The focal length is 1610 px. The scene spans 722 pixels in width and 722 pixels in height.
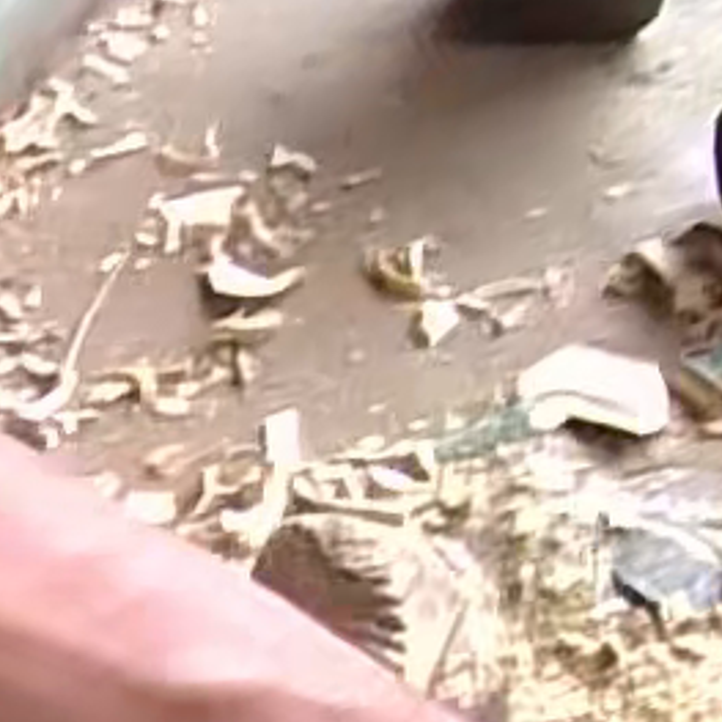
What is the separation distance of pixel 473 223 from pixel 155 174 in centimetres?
14.3

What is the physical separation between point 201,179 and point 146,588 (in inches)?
17.74

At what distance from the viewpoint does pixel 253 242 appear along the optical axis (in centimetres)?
67.8

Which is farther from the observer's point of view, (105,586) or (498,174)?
(498,174)

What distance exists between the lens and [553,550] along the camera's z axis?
572mm

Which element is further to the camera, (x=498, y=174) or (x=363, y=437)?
(x=498, y=174)

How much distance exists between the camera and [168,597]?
26.9cm

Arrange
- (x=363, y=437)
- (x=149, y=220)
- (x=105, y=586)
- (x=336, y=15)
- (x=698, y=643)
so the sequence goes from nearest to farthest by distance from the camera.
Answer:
(x=105, y=586) < (x=698, y=643) < (x=363, y=437) < (x=149, y=220) < (x=336, y=15)

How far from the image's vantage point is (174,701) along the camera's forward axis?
0.26 metres

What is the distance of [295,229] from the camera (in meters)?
0.68

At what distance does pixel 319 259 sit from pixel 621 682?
22.2 cm

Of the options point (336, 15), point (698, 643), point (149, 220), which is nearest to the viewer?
point (698, 643)

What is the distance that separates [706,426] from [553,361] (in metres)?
0.06

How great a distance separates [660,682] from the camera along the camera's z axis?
543 mm

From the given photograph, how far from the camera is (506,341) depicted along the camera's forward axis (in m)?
0.65

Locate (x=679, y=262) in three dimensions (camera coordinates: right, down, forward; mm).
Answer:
(130, -40, 662)

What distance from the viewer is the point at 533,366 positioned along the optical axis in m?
0.63

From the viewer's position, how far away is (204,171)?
0.70m

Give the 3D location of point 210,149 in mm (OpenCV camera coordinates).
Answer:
(-67, -94, 709)

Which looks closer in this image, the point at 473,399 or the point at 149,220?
the point at 473,399

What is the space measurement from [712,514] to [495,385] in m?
0.10

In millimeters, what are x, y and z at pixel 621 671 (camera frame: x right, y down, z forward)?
(87, 104, 545)
